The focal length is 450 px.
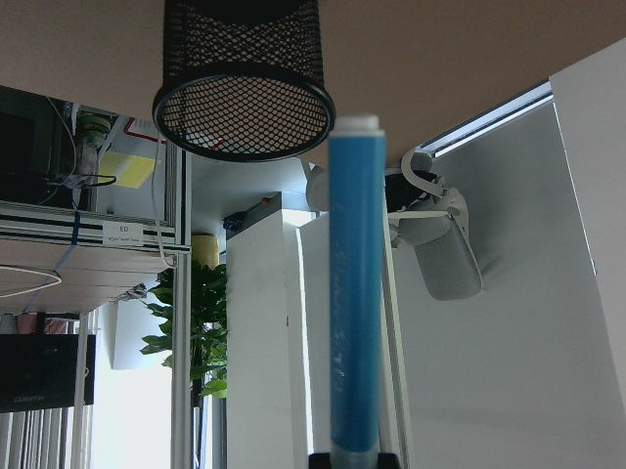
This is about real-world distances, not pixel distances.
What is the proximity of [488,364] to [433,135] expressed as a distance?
1.598m

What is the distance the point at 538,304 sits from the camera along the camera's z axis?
1666mm

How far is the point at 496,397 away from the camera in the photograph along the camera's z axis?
1.772 meters

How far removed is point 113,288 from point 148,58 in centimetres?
123.7

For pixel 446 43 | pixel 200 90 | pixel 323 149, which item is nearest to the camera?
pixel 200 90

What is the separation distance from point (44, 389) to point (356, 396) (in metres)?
2.248

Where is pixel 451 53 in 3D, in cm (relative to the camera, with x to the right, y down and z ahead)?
(10.3, -13.4, 33.5)

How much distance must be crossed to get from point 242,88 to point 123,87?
0.140m

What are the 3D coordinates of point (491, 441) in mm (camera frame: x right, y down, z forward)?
(702, 822, 1774)

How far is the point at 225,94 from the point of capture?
26.6 centimetres

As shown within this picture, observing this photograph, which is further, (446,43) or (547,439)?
(547,439)

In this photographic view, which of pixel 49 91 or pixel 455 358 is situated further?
pixel 455 358

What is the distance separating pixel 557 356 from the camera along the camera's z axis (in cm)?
160.1

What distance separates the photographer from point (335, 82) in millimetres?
362

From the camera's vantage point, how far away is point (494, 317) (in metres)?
1.805

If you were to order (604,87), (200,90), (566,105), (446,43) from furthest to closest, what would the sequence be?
(566,105), (604,87), (446,43), (200,90)

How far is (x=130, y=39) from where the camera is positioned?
30.1cm

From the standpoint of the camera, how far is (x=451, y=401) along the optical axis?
6.350 feet

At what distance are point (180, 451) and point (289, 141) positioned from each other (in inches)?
34.07

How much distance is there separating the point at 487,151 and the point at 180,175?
1.358 m

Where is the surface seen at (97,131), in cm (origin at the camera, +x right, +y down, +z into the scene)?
(-79.5, -37.4, 166.1)

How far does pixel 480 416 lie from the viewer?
1820 mm
